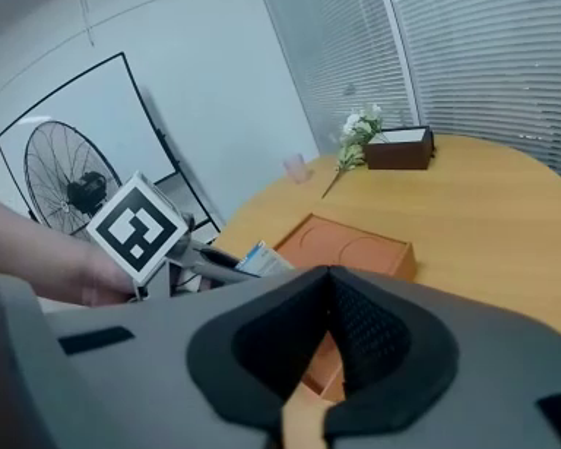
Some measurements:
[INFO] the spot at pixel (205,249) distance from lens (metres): 0.28
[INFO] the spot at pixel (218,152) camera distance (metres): 1.78
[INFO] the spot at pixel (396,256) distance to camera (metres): 0.33
